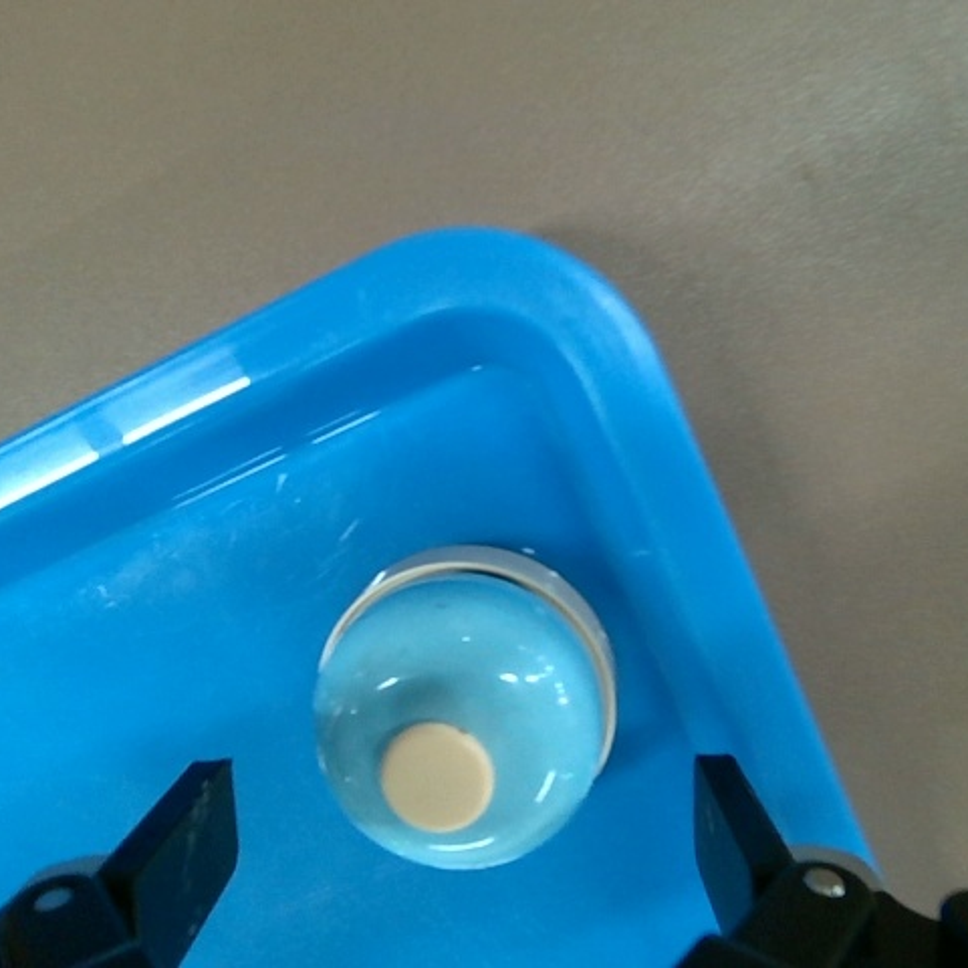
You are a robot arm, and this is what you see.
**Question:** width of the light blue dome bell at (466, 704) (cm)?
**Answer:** 5.9 centimeters

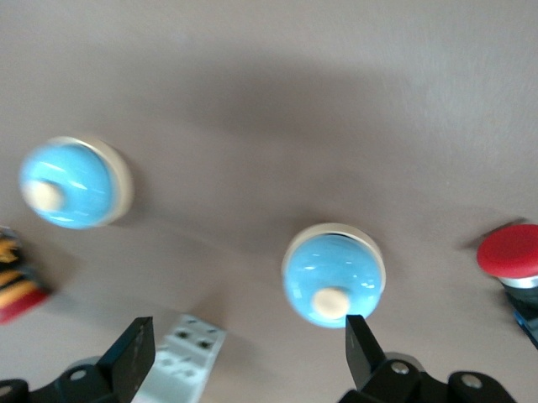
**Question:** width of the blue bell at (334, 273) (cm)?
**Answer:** 6.3 centimeters

